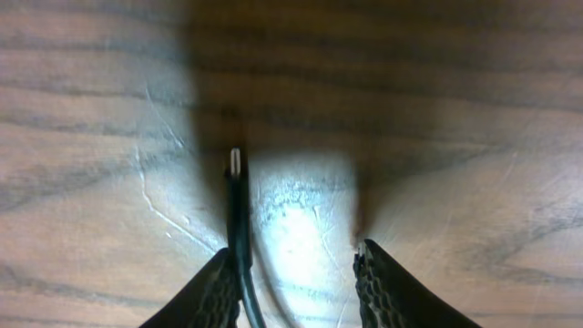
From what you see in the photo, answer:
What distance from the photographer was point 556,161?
0.090 m

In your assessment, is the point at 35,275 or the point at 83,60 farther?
the point at 35,275

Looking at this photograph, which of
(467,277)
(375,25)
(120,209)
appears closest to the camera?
(375,25)

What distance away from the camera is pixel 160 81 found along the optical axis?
0.074m

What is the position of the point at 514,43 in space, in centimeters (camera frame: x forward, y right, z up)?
(7.3, 5.6, 3.0)

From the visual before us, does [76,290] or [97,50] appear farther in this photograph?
[76,290]

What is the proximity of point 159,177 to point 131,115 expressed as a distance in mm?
20

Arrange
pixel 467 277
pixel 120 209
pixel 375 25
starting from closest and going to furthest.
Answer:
pixel 375 25, pixel 120 209, pixel 467 277

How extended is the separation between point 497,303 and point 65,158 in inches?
6.59

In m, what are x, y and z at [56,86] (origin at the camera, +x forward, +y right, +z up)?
(0.074, -0.058, 0.019)

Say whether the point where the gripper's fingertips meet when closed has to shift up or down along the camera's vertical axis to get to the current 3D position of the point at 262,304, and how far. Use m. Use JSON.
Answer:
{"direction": "down", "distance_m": 0.021}

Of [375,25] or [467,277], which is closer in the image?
[375,25]

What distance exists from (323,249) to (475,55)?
0.074 metres

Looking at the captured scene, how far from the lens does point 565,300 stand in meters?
0.123

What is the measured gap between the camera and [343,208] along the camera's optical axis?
96 millimetres

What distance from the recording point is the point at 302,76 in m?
0.075

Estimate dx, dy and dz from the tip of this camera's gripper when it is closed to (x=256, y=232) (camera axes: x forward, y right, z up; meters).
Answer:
(0.005, -0.011, 0.011)

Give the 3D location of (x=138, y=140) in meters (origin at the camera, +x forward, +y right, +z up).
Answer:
(0.082, -0.042, 0.006)

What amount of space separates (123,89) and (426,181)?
9.0cm

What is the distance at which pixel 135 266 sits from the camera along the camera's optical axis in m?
0.104

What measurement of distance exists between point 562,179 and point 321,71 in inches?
3.37

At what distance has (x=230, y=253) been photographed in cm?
10.0

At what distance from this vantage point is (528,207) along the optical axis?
0.098 m

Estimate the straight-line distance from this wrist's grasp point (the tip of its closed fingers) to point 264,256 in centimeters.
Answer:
1.3

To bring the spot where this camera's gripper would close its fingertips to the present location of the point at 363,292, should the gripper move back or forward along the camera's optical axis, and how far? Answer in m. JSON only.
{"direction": "back", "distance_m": 0.032}

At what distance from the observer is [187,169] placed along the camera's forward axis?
0.087 m

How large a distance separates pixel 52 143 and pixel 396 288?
98 mm
